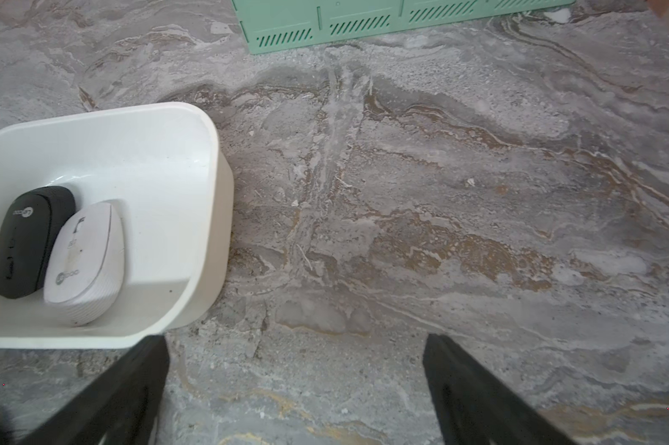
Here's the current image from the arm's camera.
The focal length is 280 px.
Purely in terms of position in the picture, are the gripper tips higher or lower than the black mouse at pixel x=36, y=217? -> Lower
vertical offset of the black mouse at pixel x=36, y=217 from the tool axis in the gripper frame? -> 4.8 centimetres down
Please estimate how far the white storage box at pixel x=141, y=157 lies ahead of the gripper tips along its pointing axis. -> 20.4 centimetres
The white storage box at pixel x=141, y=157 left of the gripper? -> Yep
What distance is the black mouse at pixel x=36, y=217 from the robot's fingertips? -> 28.4 centimetres
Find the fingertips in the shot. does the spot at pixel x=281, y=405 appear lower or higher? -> Lower
